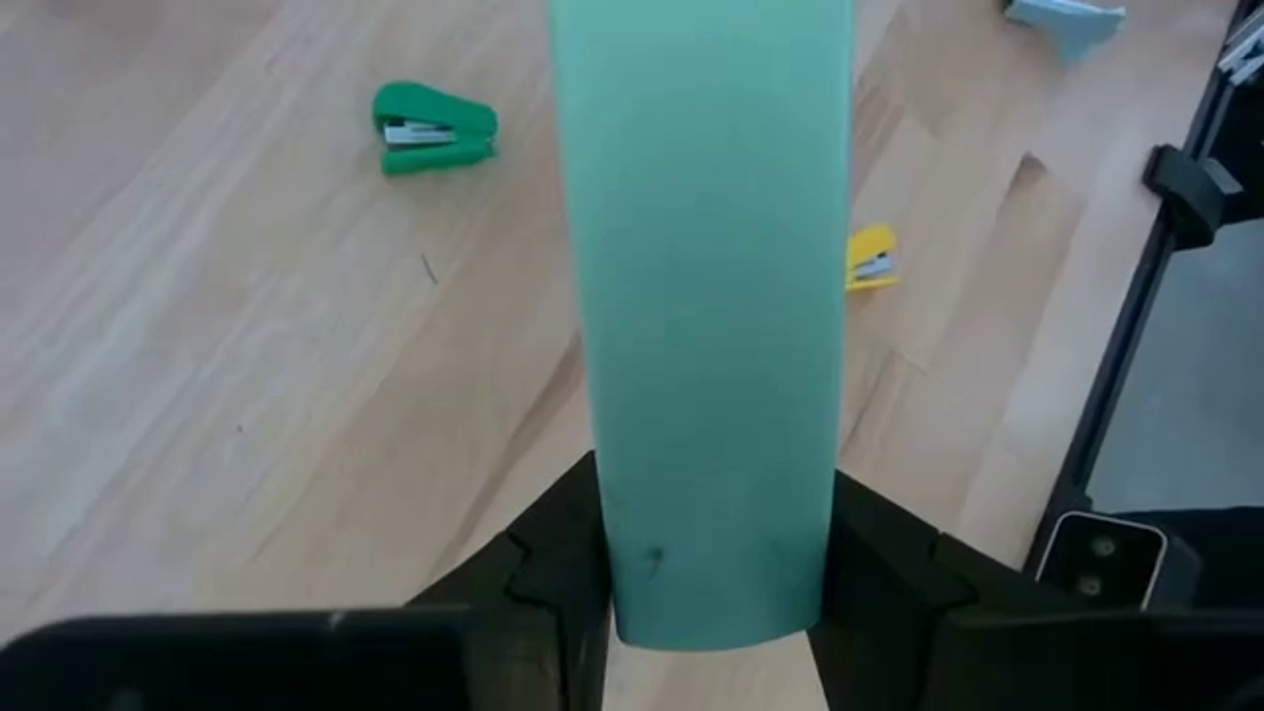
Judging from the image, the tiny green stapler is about 3.9cm long.
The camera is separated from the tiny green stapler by 20.7cm.
